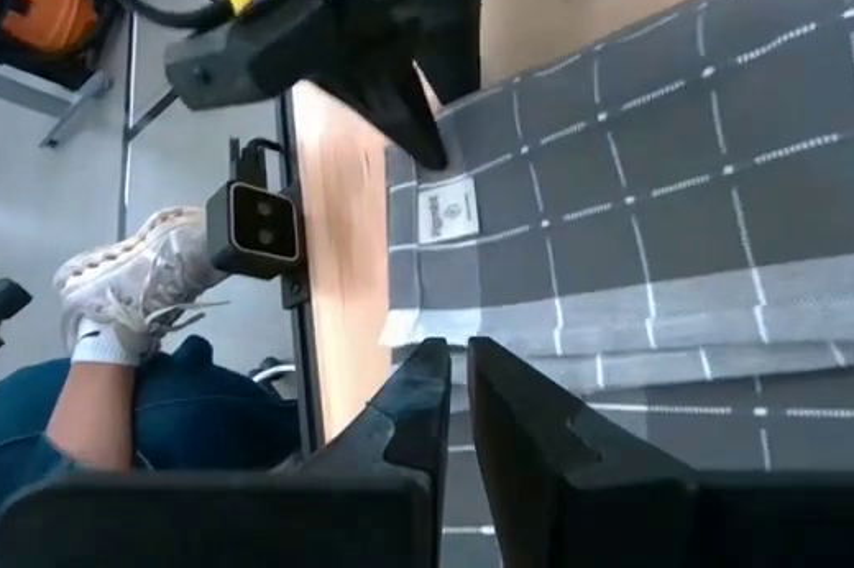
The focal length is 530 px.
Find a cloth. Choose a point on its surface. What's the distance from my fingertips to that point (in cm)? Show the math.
Where the fingertips would meet: pixel (461, 361), depth ≈ 10.9 cm
Cloth: pixel (697, 164), depth ≈ 18.7 cm
Ahead = object depth − fingertip depth = 18.7 − 10.9 = 7.8 cm
Right of the fingertips ≈ 9.2 cm
Down from the fingertips ≈ -5.6 cm
Distance = √(ahead² + right² + down²) = √(7.8² + 9.2² + (-5.6)²) = 13.3 cm
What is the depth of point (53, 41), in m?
2.516
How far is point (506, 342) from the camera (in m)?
0.221
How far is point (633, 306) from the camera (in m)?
0.194
